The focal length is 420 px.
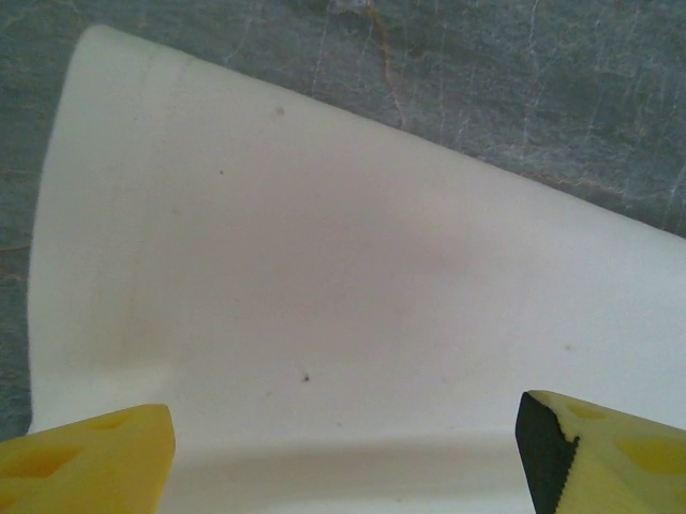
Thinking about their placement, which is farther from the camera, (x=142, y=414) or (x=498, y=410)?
(x=498, y=410)

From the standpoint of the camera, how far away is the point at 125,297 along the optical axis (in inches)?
4.58

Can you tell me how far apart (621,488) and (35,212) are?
140 millimetres

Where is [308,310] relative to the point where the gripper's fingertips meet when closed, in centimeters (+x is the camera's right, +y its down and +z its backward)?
(-1.0, -1.9, -3.2)

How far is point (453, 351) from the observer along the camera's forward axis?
135 millimetres

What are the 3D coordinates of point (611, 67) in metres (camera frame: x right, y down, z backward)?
(0.080, -0.056, -0.122)

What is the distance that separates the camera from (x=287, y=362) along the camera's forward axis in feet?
0.417

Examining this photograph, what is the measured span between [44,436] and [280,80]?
9.5 cm

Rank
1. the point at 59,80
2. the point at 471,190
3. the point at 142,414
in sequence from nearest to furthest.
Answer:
the point at 142,414 < the point at 59,80 < the point at 471,190

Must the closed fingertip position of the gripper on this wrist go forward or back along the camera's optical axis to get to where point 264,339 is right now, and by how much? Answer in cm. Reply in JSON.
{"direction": "forward", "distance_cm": 3.1}

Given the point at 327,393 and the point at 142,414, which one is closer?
the point at 142,414

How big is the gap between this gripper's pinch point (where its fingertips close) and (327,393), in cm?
3.9

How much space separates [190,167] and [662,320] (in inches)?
6.37

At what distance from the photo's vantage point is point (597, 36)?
119 mm

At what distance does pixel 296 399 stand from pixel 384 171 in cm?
7.4

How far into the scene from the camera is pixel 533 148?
0.412 feet

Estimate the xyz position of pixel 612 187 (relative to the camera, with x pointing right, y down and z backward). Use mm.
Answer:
(87, -22, -132)

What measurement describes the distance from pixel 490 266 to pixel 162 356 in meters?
0.102

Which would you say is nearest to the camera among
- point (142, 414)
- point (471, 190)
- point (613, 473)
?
point (613, 473)

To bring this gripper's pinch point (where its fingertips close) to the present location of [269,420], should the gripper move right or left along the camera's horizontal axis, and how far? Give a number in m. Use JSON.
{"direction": "left", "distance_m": 0.022}

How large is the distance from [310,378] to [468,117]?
0.091m

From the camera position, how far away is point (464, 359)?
0.446ft

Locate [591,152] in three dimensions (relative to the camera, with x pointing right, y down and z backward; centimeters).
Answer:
(7.8, -3.2, -12.8)

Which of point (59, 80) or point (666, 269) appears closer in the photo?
point (59, 80)

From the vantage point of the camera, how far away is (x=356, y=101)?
11.5 cm

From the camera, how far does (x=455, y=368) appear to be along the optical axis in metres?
0.136

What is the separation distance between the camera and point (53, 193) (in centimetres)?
11.1
